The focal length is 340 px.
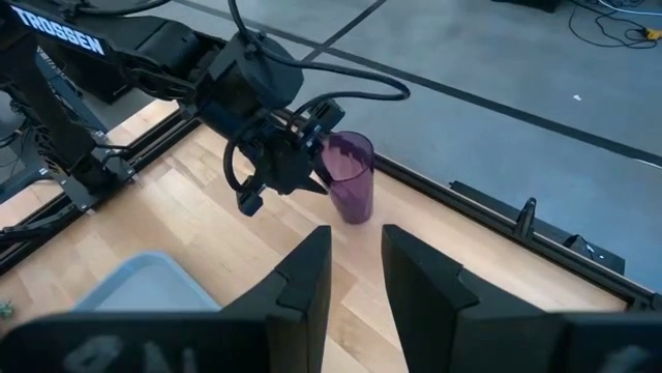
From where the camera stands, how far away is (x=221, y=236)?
619 millimetres

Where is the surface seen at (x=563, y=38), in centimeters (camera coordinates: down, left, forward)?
(-97.3, -153.6, 217.4)

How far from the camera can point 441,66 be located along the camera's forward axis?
7.142 feet

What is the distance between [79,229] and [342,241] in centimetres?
54.4

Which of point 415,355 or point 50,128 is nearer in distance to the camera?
point 415,355

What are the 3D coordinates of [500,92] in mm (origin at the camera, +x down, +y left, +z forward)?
(-554, -1004, 1961)

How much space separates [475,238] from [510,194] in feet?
3.849

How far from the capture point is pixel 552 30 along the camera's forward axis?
2.241m

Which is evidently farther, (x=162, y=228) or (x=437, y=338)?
(x=162, y=228)

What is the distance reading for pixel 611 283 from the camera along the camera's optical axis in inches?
18.55

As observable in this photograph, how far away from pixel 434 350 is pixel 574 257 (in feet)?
1.812

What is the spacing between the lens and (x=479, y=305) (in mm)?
60

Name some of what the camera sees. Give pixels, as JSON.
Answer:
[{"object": "purple cup", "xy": [350, 177]}]

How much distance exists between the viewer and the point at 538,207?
1495 mm

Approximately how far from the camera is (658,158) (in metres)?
1.559

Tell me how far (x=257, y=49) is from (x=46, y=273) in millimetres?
632

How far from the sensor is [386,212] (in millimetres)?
602

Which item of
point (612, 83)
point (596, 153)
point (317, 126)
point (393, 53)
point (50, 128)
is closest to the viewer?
point (317, 126)
